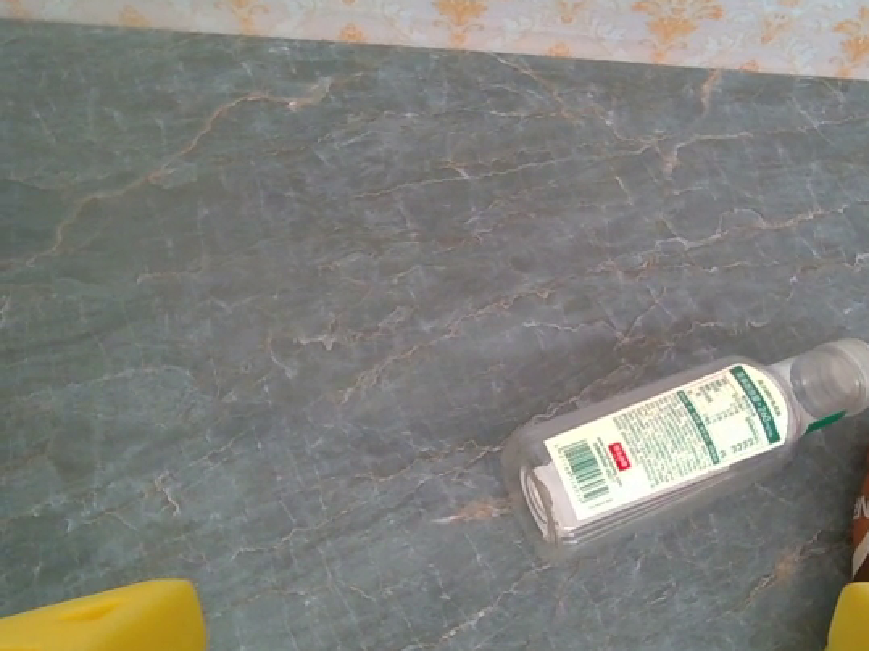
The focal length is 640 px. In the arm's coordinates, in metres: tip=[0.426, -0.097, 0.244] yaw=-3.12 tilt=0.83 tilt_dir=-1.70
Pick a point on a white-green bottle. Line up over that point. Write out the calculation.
White-green bottle: pixel (677, 445)
Spot straight below the gripper: (444, 619)
Error right in the picture ≈ 0.098 m
Error up in the picture ≈ 0.071 m
Picture right, in the arm's axes = (cos(yaw), sin(yaw)) = (cos(-3.12), sin(-3.12)) = (-1.000, -0.022)
Picture up, in the arm's axes = (-sin(yaw), cos(yaw)) = (0.022, -1.000)
Move = error right * picture right + error up * picture up = 0.098 * (-1.000, -0.022) + 0.071 * (0.022, -1.000) = (-0.096, -0.073) m
Target = tip + move = (0.426, -0.097) + (-0.096, -0.073) = (0.330, -0.170) m
Distance to move = sqrt((-0.096)^2 + (-0.073)^2) = 0.121 m
Lined up to begin with (within 0.02 m)? 0.121 >= 0.02, so no
